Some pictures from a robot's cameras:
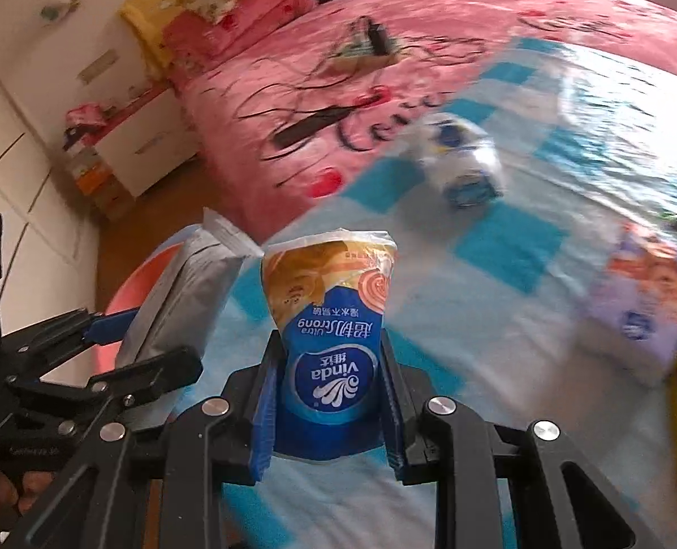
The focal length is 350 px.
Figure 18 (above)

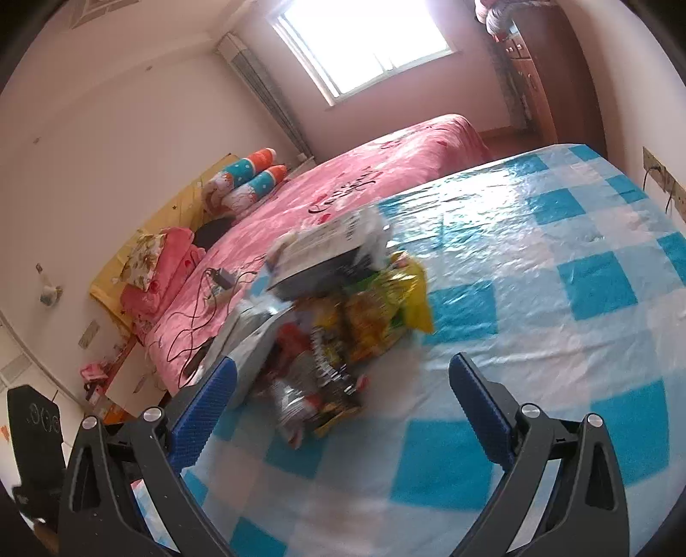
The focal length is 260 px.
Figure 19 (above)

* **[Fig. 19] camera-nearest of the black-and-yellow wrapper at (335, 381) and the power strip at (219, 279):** black-and-yellow wrapper
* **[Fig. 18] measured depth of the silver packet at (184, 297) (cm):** 14
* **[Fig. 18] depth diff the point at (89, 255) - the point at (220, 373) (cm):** 130
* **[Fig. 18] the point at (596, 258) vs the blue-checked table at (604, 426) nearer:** blue-checked table at (604, 426)
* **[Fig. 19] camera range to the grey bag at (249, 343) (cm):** 23
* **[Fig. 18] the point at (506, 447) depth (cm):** 7
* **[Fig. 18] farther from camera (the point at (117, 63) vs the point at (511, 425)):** point at (117, 63)
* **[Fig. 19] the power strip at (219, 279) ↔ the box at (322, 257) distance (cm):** 69
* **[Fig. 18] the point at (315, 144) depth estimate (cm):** 51
